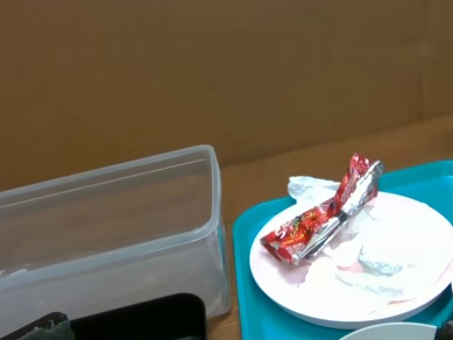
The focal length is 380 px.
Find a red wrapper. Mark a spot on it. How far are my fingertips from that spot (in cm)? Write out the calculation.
Where the fingertips would meet: pixel (252, 334), depth ≈ 9.5 cm
Red wrapper: pixel (284, 241), depth ≈ 35.1 cm
Ahead = object depth − fingertip depth = 35.1 − 9.5 = 25.6 cm
Right of the fingertips ≈ 2.7 cm
Down from the fingertips ≈ 0.4 cm
Distance = √(ahead² + right² + down²) = √(25.6² + 2.7² + 0.4²) = 25.7 cm
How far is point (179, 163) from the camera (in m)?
0.431
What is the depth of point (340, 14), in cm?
53.1
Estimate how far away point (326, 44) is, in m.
0.550
